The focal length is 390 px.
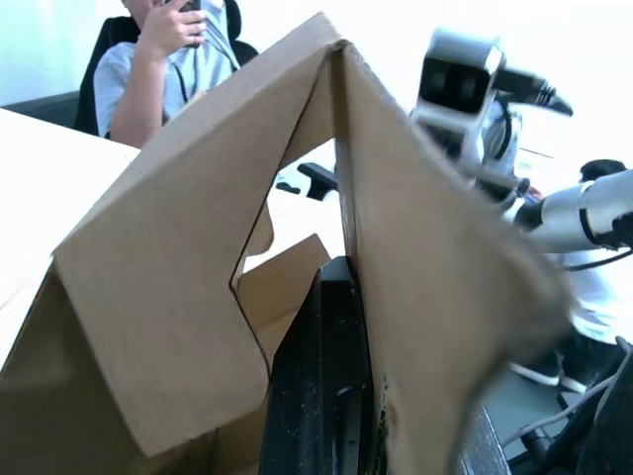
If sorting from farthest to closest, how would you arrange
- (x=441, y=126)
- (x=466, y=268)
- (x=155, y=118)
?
(x=155, y=118) > (x=441, y=126) > (x=466, y=268)

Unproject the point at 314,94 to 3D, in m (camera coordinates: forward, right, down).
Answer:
(0.060, -0.001, -0.022)

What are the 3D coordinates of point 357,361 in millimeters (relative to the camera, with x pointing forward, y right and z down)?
(62, 6, 20)

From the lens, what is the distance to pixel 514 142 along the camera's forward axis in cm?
32.8

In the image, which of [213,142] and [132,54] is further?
[132,54]

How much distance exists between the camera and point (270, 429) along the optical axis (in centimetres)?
6.0

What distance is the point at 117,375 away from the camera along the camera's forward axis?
0.287 ft

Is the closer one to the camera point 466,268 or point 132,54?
point 466,268

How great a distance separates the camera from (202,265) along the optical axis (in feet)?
0.225

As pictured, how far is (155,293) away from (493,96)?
8.41 inches

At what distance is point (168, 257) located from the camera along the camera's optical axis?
70 mm

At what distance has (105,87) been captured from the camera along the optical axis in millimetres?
848

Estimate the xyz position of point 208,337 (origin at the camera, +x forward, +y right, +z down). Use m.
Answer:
(0.074, -0.021, 0.020)

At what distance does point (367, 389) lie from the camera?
0.204 feet

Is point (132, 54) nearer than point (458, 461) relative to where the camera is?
No

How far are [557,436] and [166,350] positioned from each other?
53.9 centimetres

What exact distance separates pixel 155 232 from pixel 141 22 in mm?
969

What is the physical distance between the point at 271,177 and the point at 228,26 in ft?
3.679

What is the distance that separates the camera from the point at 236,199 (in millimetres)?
63

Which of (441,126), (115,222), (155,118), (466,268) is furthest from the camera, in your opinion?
(155,118)

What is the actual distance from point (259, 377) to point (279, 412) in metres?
0.014

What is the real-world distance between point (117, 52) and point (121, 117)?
151mm

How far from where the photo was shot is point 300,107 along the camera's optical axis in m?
0.059
